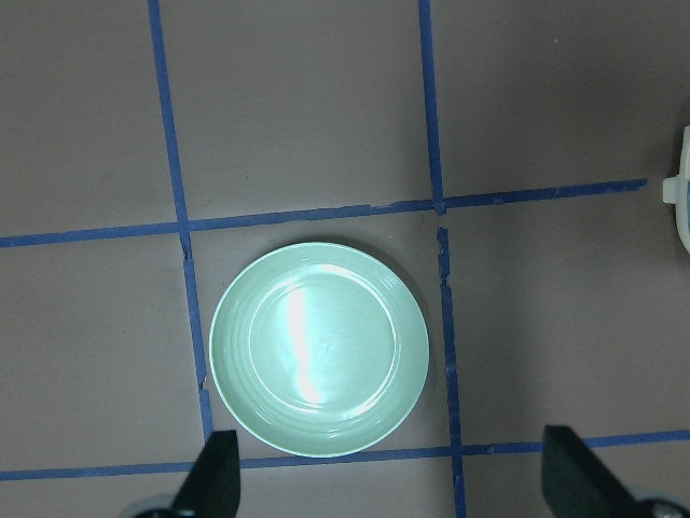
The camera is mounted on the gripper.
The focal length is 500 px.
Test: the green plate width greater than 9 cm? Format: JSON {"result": true}
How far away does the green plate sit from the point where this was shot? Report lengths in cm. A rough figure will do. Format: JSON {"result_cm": 48}
